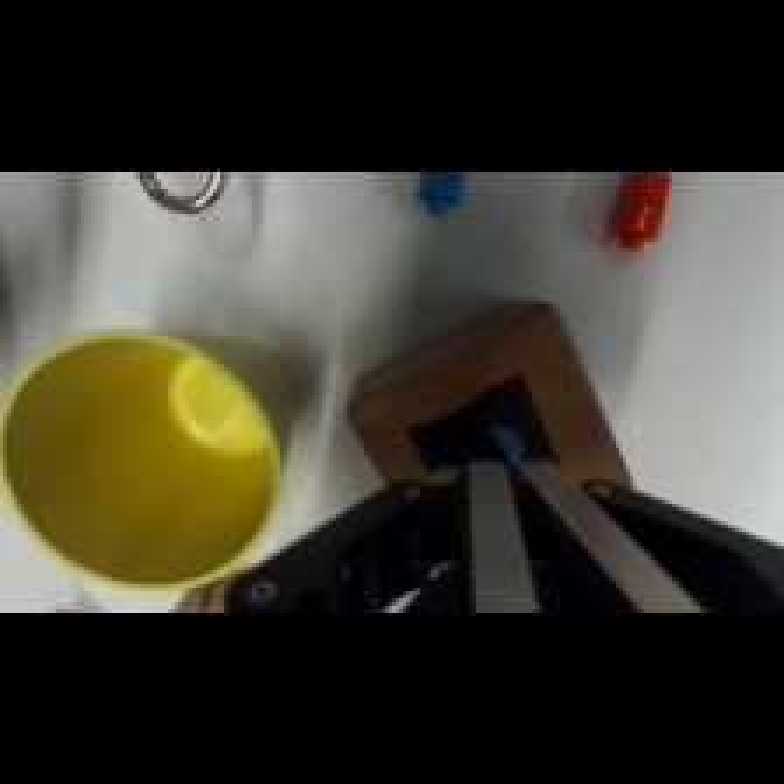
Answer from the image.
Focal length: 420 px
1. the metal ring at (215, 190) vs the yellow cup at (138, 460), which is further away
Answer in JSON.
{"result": "yellow cup"}
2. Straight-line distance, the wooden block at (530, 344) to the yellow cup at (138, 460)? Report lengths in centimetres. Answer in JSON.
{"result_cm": 16.1}
